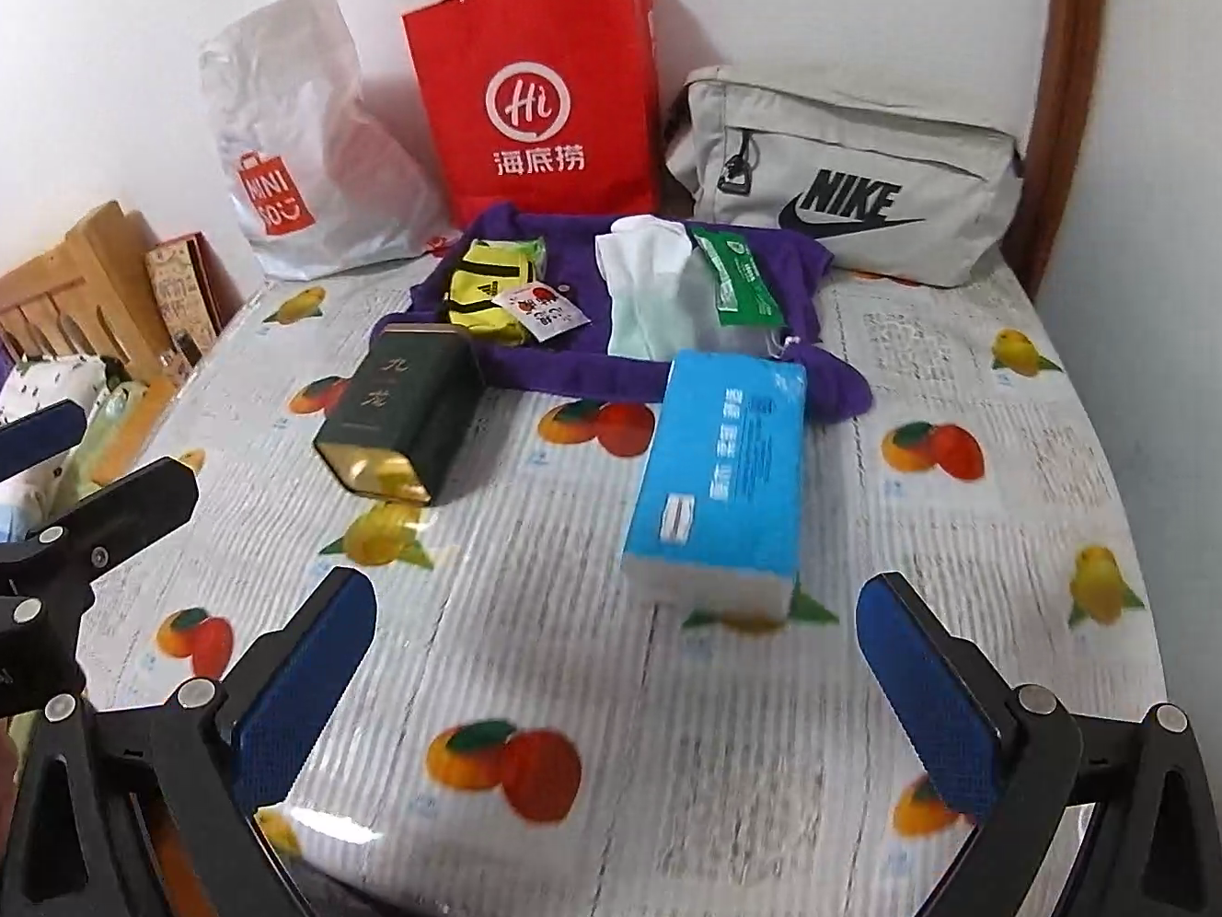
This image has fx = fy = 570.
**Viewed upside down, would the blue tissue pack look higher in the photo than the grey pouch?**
yes

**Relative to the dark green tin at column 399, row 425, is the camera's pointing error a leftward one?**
no

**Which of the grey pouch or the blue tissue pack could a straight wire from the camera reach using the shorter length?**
the blue tissue pack

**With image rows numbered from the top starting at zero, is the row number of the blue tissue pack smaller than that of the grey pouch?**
no

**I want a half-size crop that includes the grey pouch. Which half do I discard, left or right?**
left

